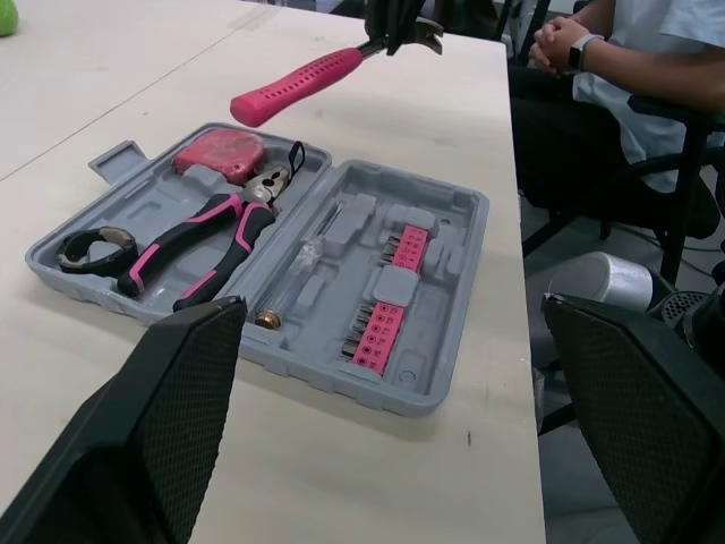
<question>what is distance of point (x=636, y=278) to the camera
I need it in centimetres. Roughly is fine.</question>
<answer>39 cm</answer>
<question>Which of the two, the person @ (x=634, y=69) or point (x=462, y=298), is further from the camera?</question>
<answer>the person @ (x=634, y=69)</answer>
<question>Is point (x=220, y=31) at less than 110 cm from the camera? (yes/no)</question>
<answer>yes</answer>
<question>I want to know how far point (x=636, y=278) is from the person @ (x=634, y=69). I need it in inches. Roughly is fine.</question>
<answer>25 in</answer>
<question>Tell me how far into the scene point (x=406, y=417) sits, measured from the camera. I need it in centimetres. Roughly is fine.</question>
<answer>21 cm</answer>
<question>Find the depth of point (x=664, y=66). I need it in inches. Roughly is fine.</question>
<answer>31 in</answer>
